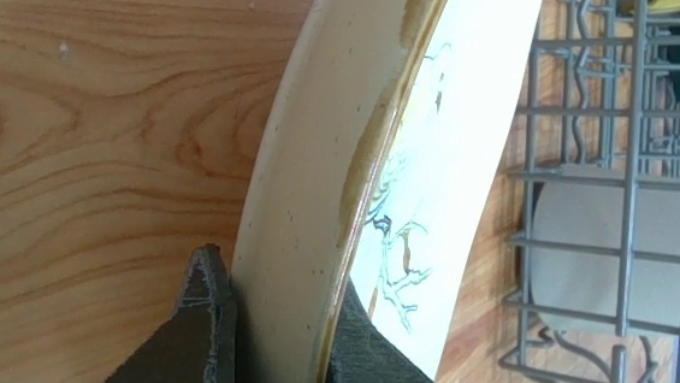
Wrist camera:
- is the surface at (x=16, y=333) nearer to camera compared to the surface at (x=509, y=269)
Reply YES or NO.
- YES.
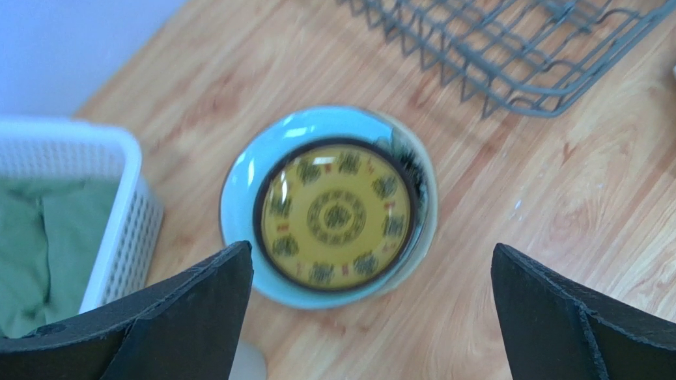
- is the surface at (x=568, y=269) nearer to camera compared to the surface at (x=182, y=132)
Reply YES or NO.
- YES.
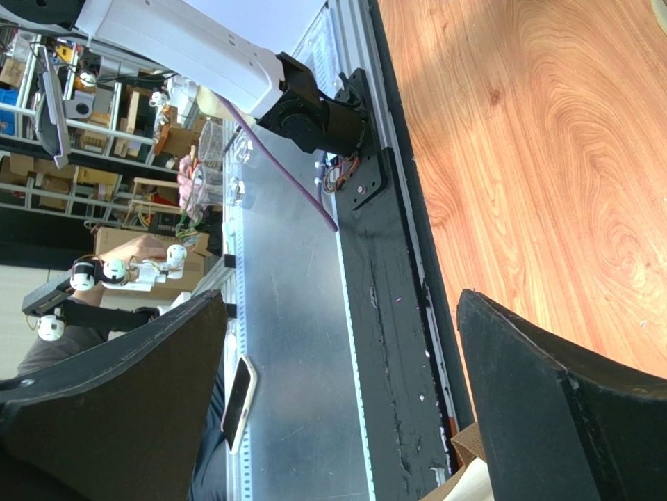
- is the surface at (x=290, y=298) nearer to camera compared to the surface at (x=326, y=298)
Reply YES or NO.
- NO.
